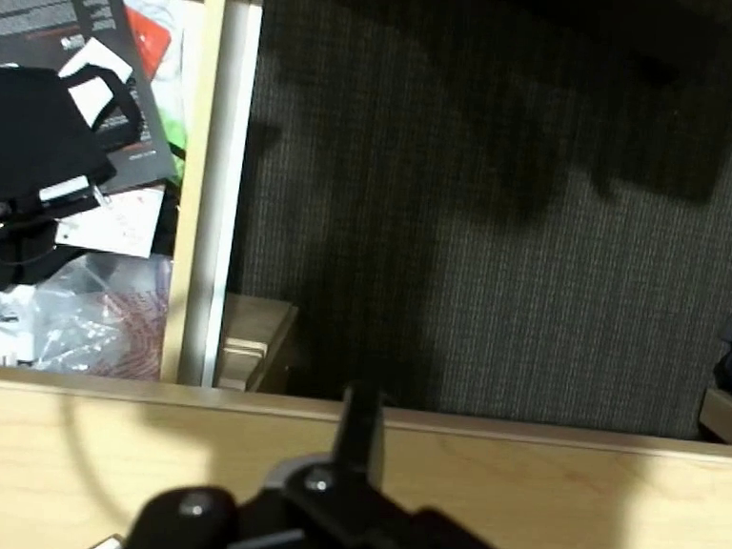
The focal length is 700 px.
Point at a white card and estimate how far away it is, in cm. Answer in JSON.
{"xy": [116, 224], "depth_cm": 47.8}
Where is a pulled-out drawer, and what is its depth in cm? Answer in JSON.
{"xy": [196, 191], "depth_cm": 46.0}
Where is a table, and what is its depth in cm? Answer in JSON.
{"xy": [489, 485], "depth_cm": 39.0}
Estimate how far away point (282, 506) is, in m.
0.113
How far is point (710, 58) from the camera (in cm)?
104.9
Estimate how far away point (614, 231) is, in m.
1.120
